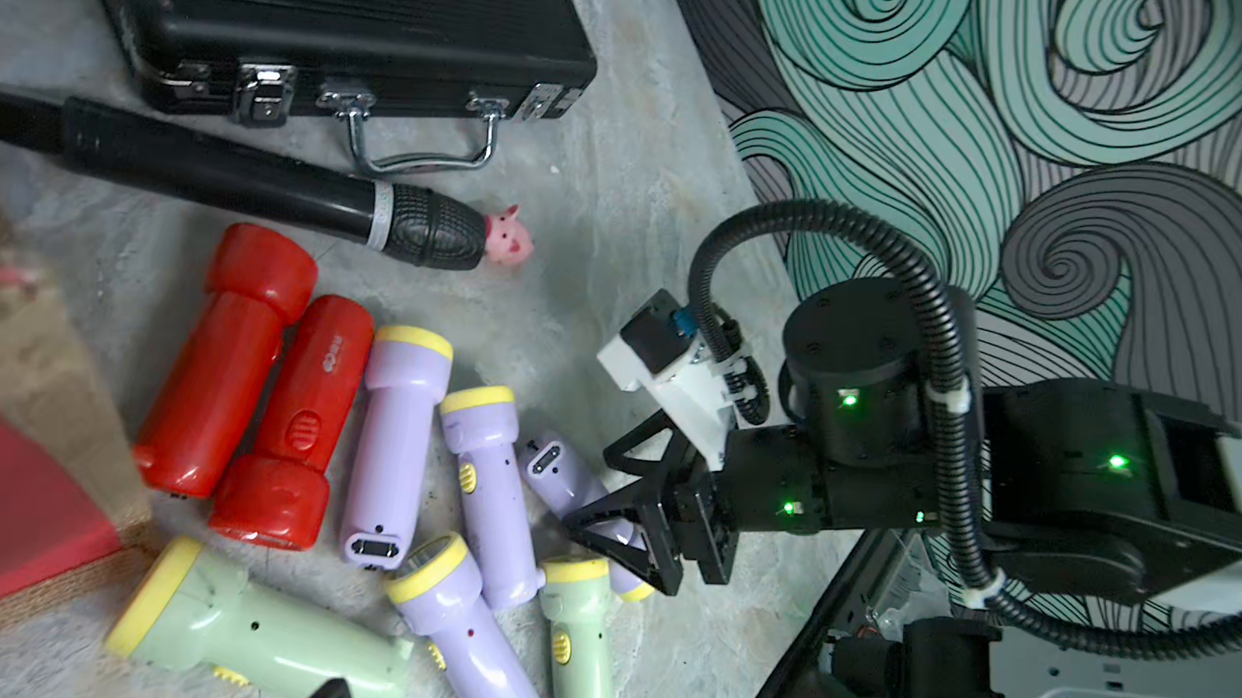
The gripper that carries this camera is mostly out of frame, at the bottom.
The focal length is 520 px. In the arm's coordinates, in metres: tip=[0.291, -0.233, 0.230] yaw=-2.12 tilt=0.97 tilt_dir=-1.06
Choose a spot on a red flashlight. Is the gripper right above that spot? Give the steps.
Red flashlight: pixel (271, 493)
Going straight down, the gripper lands at: (334, 631)
Offset right in the image ≈ -0.037 m
Offset up in the image ≈ 0.056 m
Image right, in the arm's axes = (cos(yaw), sin(yaw)) = (cos(-2.12), sin(-2.12)) = (-0.522, -0.853)
Image up, in the arm's axes = (-sin(yaw), cos(yaw)) = (0.853, -0.522)
Move = offset right * image right + offset up * image up = -0.037 * (-0.522, -0.853) + 0.056 * (0.853, -0.522) = (0.067, 0.002) m
Target = tip + move = (0.291, -0.233) + (0.067, 0.002) = (0.358, -0.231) m
Length of the move = sqrt(0.067^2 + 0.002^2) = 0.067 m
Lined up (within 0.02 m)? 0.067 >= 0.02, so no
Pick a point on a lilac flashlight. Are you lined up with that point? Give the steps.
Lilac flashlight: pixel (407, 377)
Going straight down, the gripper lands at: (334, 631)
Offset right in the image ≈ 0.019 m
Offset up in the image ≈ 0.121 m
Image right, in the arm's axes = (cos(yaw), sin(yaw)) = (cos(-2.12), sin(-2.12)) = (-0.522, -0.853)
Image up, in the arm's axes = (-sin(yaw), cos(yaw)) = (0.853, -0.522)
Move = offset right * image right + offset up * image up = 0.019 * (-0.522, -0.853) + 0.121 * (0.853, -0.522) = (0.093, -0.079) m
Target = tip + move = (0.291, -0.233) + (0.093, -0.079) = (0.384, -0.312) m
Length of the move = sqrt(0.093^2 + (-0.079)^2) = 0.122 m
Lined up (within 0.02 m)? 0.122 >= 0.02, so no
